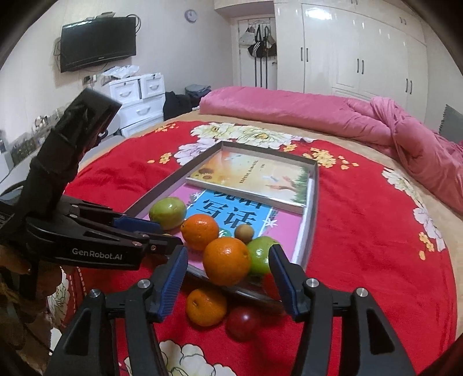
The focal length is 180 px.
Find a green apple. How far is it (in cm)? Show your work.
Location: (167, 212)
Endpoints: (159, 224), (179, 198)
Span in the image = √((179 - 159)² + (224 - 198)²) = 33 px
Real span ≈ 4.1 cm
Depth = focal length × real span / span in the image = 180 × 4.1 / 33 = 22.4 cm
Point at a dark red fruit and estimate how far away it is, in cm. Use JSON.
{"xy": [243, 321], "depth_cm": 12.5}
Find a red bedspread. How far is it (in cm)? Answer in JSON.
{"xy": [378, 240], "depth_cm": 18.8}
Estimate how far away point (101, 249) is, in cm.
8.0
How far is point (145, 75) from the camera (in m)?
1.10
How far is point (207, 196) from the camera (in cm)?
28.2
